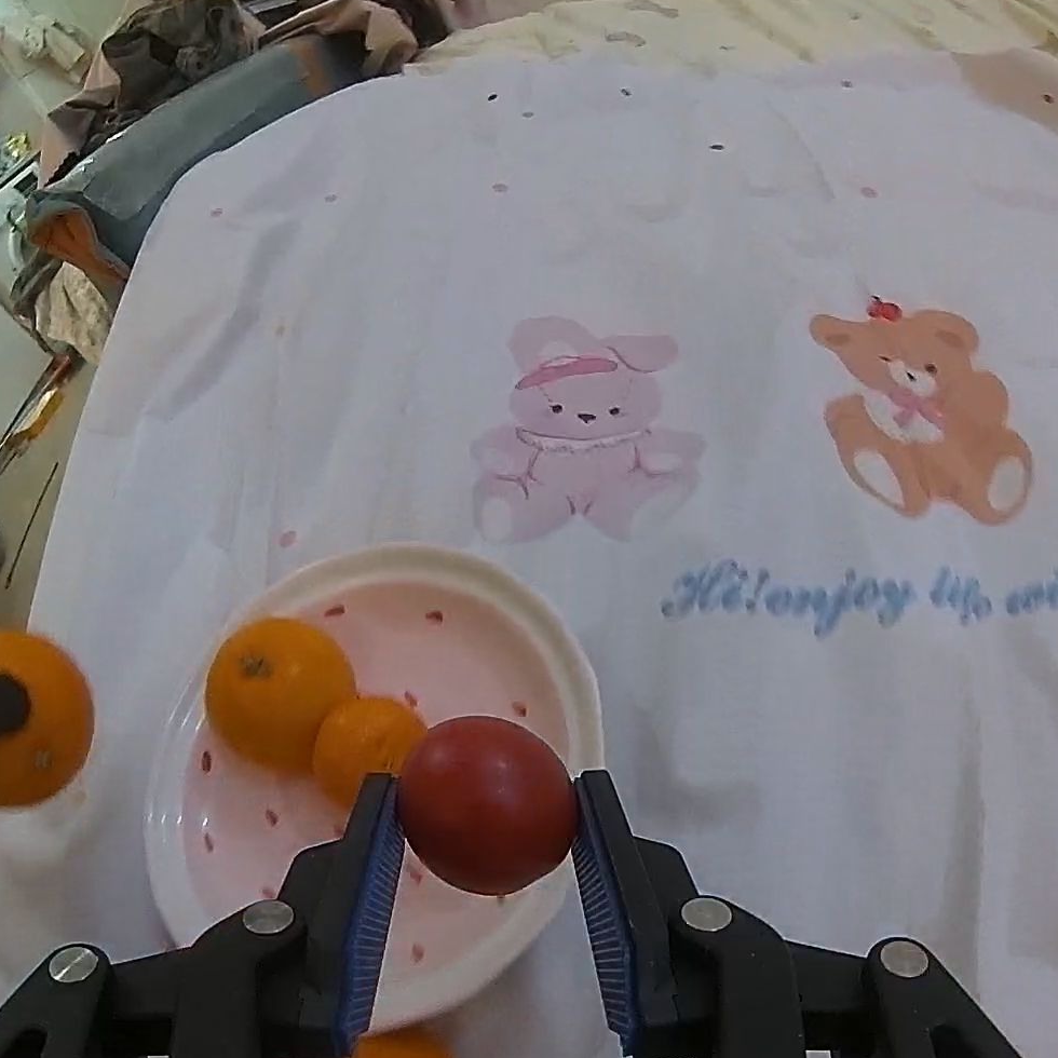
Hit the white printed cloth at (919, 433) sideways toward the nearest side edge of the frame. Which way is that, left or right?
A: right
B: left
A
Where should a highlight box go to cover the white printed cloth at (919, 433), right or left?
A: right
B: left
A
